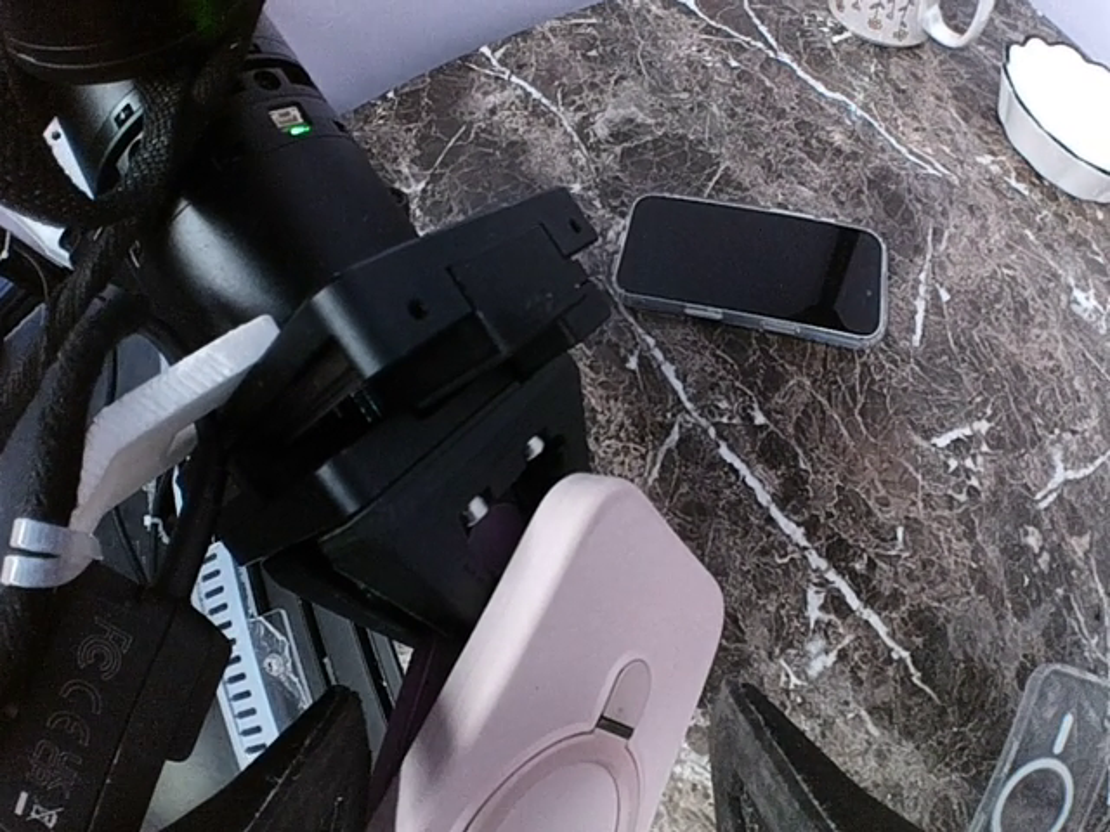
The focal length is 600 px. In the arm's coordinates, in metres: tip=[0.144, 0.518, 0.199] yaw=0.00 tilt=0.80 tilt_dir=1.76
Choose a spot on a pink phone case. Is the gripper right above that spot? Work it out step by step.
Pink phone case: at (571, 692)
Spot straight below the gripper: (540, 718)
Offset right in the picture ≈ 0.005 m
Offset up in the picture ≈ 0.004 m
Picture right, in the arm's axes = (cos(yaw), sin(yaw)) = (cos(0.00), sin(0.00)) = (1.000, 0.000)
Picture up, in the arm's axes = (-sin(yaw), cos(yaw)) = (0.000, 1.000)
Move = offset right × picture right + offset up × picture up = 0.005 × (1.000, 0.000) + 0.004 × (0.000, 1.000) = (0.005, 0.004) m
Goal = tip + move = (0.144, 0.518) + (0.005, 0.004) = (0.149, 0.522) m
Length of the move = √(0.005² + 0.004²) = 0.006 m
Lined up (within 0.02 m)? 0.006 < 0.02, so yes
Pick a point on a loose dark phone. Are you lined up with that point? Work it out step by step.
Loose dark phone: at (750, 266)
Spot straight below the gripper: (540, 718)
Offset right in the picture ≈ 0.082 m
Offset up in the picture ≈ 0.193 m
Picture right, in the arm's axes = (cos(yaw), sin(yaw)) = (cos(0.00), sin(0.00)) = (1.000, 0.000)
Picture up, in the arm's axes = (-sin(yaw), cos(yaw)) = (0.000, 1.000)
Move = offset right × picture right + offset up × picture up = 0.082 × (1.000, 0.000) + 0.193 × (0.000, 1.000) = (0.082, 0.193) m
Goal = tip + move = (0.144, 0.518) + (0.082, 0.193) = (0.226, 0.711) m
Length of the move = √(0.082² + 0.193²) = 0.210 m
Lined up (within 0.02 m)? 0.210 ≥ 0.02, so no
